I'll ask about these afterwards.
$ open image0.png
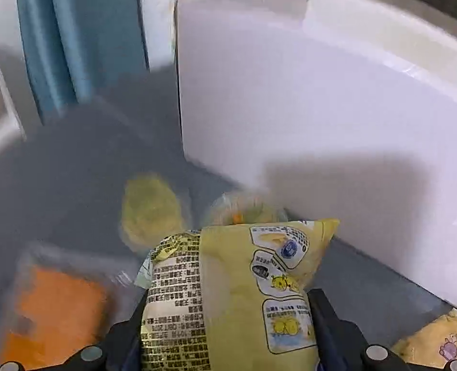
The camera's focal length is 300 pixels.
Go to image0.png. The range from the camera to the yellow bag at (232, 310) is 8.6 cm.
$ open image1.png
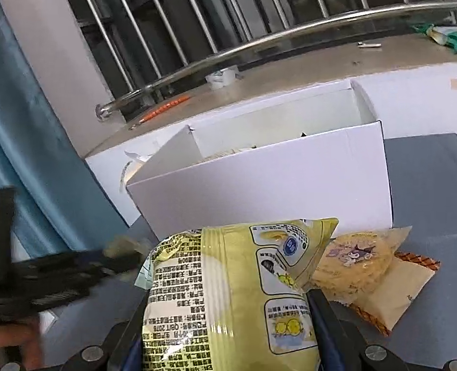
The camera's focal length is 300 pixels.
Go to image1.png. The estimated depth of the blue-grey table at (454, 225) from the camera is 23.5 cm.
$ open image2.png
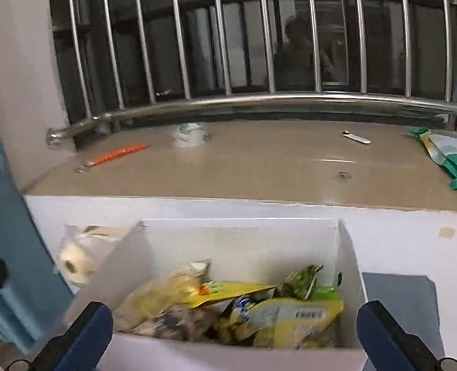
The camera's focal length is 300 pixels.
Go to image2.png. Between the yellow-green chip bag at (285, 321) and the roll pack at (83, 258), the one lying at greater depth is the roll pack.
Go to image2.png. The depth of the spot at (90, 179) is 61.2 cm.
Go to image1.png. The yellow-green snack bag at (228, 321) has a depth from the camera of 8.3 cm.
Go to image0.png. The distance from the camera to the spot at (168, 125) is 24.9 cm.
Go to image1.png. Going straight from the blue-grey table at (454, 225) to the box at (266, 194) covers 20.3 cm.
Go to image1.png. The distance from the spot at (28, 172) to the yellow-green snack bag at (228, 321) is 73.1 cm.
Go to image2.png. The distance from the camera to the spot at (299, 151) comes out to 61.6 cm.
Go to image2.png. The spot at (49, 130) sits 76.0 cm from the camera.
